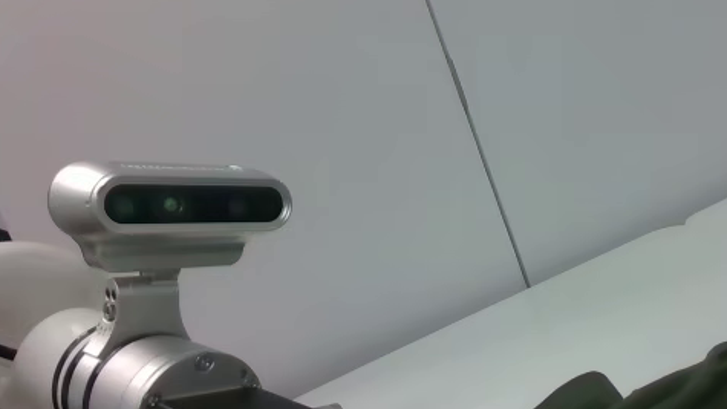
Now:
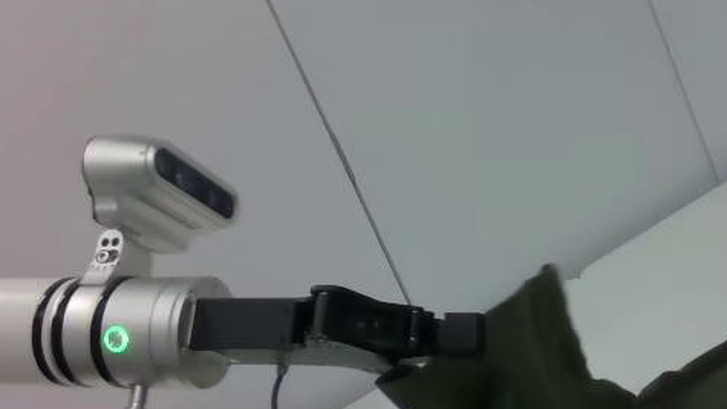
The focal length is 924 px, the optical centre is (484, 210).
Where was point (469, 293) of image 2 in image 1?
[570, 230]
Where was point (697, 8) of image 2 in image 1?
out of view
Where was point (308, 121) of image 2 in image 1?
[427, 44]
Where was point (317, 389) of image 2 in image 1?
[415, 309]
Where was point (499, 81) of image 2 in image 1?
[622, 17]
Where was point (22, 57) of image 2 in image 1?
out of view
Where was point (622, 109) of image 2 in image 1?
out of view
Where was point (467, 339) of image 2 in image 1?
moved
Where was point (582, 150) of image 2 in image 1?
[700, 95]
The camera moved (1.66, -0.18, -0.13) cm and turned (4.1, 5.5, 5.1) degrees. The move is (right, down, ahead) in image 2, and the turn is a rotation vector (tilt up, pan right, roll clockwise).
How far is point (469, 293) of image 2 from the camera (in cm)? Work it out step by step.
In image 1: (570, 230)
Lens distortion: small
Without the rotation = (570, 230) rotated by (-4.1, -5.5, -5.1) degrees = (486, 292)
Shift in x = 486 - 469 = 17 px
Pixels from centre = 486 - 484 = 2 px
Depth = (focal length * move right - pixels from centre * move ahead) / shift = (924 * 1.66 - 2 * (-0.13)) / 17 = (1533.84 - (-0.26)) / 17 = 1534.1 / 17 = 90.2 cm
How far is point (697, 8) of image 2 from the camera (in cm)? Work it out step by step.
In image 1: out of view, so can't triangulate
Estimated depth ~ 102.1 cm
